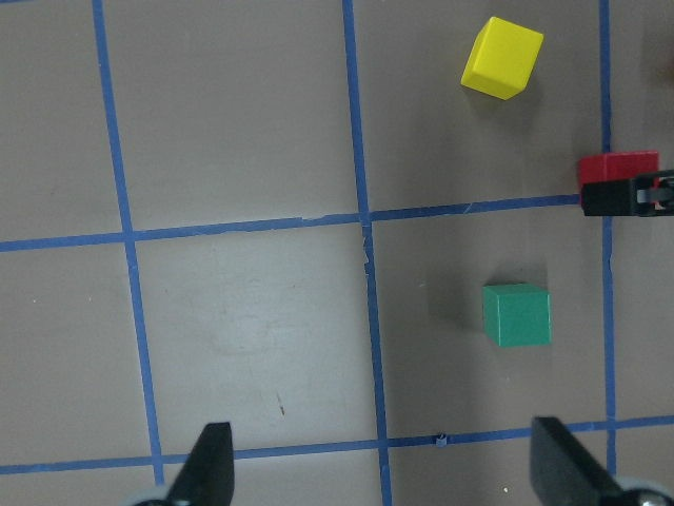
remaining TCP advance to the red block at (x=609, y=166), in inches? Approx. 11.4 inches
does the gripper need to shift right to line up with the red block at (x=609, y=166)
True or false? True
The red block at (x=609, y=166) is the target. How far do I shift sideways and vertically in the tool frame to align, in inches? Right 8.9 inches and up 4.1 inches
